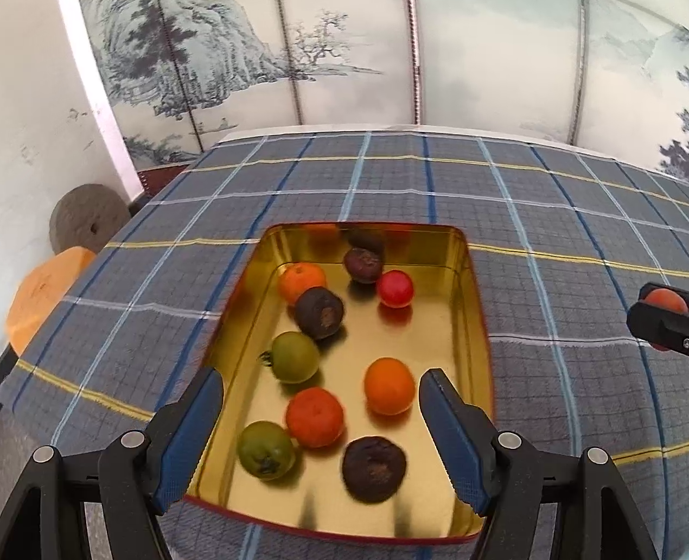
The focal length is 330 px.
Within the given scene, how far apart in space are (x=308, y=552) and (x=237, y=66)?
135.9 cm

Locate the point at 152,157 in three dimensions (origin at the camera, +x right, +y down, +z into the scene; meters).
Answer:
(-0.951, -0.621, 1.388)

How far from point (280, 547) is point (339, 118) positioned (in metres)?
1.15

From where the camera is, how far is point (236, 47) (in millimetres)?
968

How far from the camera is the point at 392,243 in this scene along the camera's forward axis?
0.29 metres

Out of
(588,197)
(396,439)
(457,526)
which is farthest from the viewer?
(588,197)

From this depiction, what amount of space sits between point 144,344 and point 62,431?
0.12 metres

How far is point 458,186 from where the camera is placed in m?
0.41

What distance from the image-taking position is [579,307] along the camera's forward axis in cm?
25.4

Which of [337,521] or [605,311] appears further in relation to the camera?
[605,311]

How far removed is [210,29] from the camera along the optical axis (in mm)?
913

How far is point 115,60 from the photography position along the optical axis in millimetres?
996

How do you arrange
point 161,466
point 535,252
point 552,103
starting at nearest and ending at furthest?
point 161,466, point 535,252, point 552,103

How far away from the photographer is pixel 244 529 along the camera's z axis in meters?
0.16

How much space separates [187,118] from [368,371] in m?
1.44

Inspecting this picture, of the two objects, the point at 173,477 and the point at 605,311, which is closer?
the point at 173,477

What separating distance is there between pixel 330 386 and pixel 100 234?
1591mm

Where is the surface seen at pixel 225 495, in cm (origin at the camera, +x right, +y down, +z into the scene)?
(-7.4, 13.9, 17.2)

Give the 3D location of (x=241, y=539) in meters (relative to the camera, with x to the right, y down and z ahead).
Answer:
(-0.060, 0.159, 0.151)

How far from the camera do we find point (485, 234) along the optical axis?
337 mm

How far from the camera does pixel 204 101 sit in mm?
1145

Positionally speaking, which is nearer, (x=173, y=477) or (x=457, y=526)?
(x=173, y=477)

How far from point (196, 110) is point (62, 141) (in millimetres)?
708
